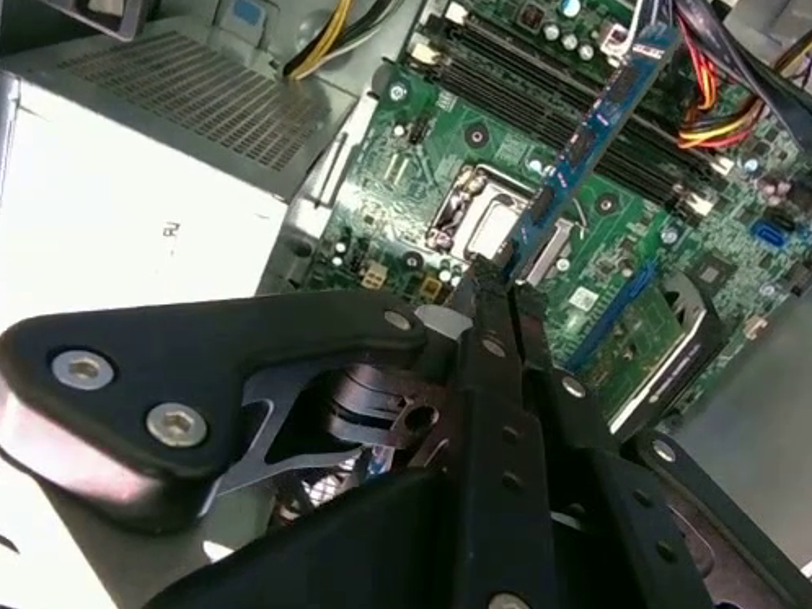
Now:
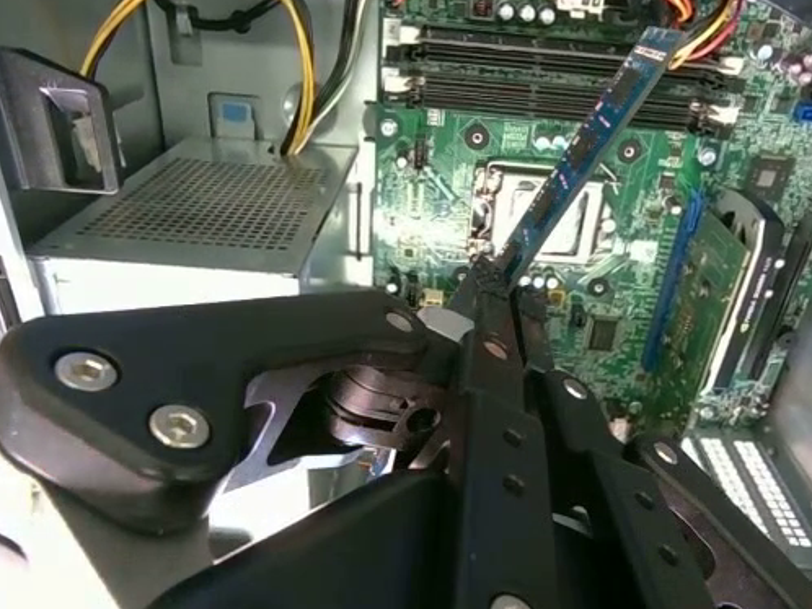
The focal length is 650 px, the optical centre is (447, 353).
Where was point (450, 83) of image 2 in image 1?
[473, 75]
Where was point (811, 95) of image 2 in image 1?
[771, 217]
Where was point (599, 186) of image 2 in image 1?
[569, 225]
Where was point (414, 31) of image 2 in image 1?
[463, 11]
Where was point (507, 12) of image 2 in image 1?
[552, 32]
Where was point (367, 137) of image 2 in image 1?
[371, 93]
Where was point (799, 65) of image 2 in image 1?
[773, 188]
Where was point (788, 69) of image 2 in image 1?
[763, 187]
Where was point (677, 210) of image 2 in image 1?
[627, 273]
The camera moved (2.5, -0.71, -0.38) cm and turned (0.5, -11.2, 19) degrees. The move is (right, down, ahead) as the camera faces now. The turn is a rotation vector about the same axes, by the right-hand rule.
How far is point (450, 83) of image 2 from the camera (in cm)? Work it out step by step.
Match in image 1: (473, 75)
Lens distortion: small
Without the rotation = (473, 75) rotated by (-0.5, 11.2, -19) degrees = (507, 64)
Parallax in x = 507 - 450 = 57 px
Pixels from centre = 507 - 447 = 60 px
Depth = (focal length * move right - pixels from centre * move ahead) / parallax = (650 * 2.5 - 60 * (-0.38)) / 57 = (1625 - (-22.8)) / 57 = 1647.8 / 57 = 28.9 cm
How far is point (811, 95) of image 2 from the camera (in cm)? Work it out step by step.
Match in image 1: (771, 217)
Lens distortion: small
Without the rotation = (771, 217) rotated by (-0.5, 11.2, -19) degrees = (873, 75)
Parallax in x = 873 - 811 = 62 px
Pixels from centre = 873 - 447 = 426 px
Depth = (focal length * move right - pixels from centre * move ahead) / parallax = (650 * 2.5 - 426 * (-0.38)) / 62 = (1625 - (-161.88)) / 62 = 1786.88 / 62 = 28.8 cm
